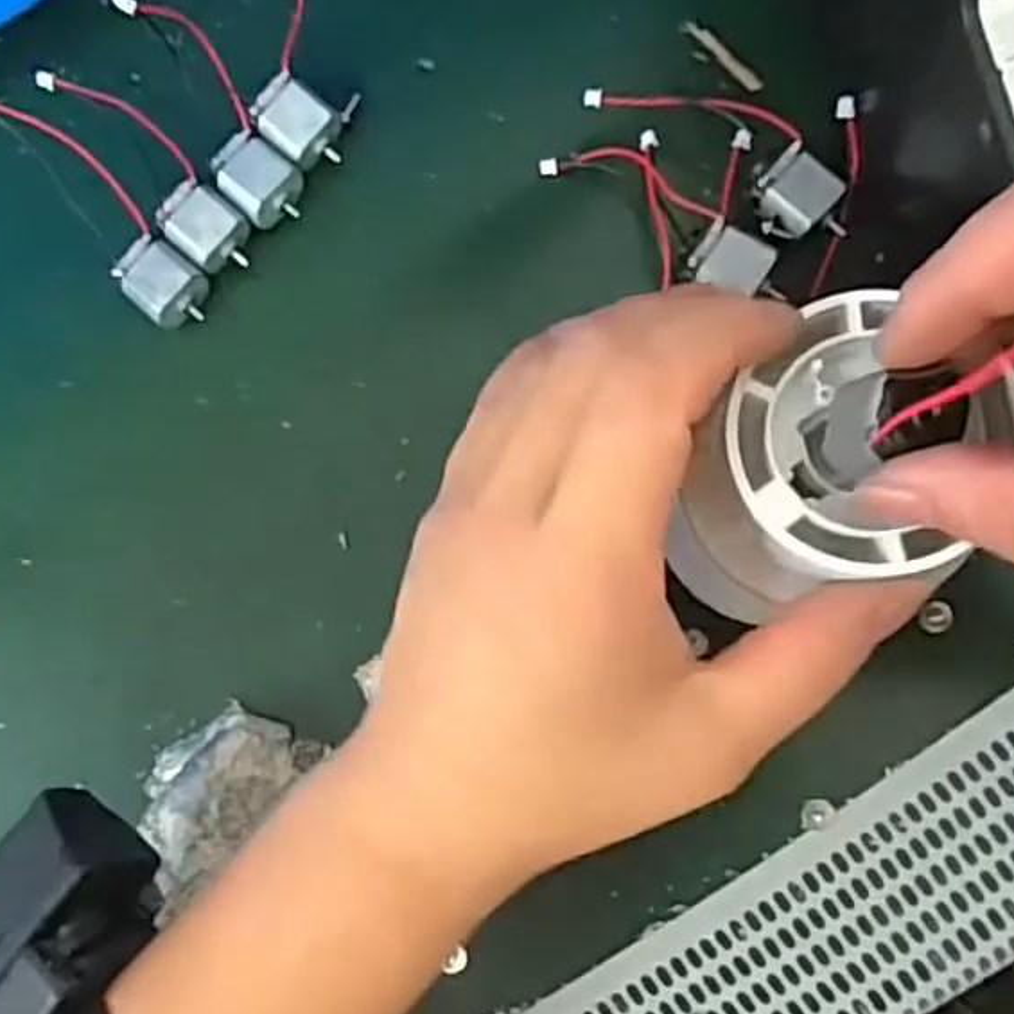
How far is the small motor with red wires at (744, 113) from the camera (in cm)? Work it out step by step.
Edge pixels: (590, 88), (809, 232)
Physical span ≈ 7.0 cm
Apparent span = √((809 − 590)² + (232 − 88)²) = 262 px
Focal length ≈ 1020 px
Depth = focal length × physical span ÷ apparent span = 1020 × 7.0 ÷ 262 = 27.3 cm
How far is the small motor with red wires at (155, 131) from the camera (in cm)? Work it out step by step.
Edge pixels: (77, 83), (245, 268)
Physical span ≈ 7.3 cm
Apparent span = √((245 − 77)² + (268 − 83)²) = 250 px
Depth = focal length × physical span ÷ apparent span = 1020 × 7.3 ÷ 250 = 29.8 cm
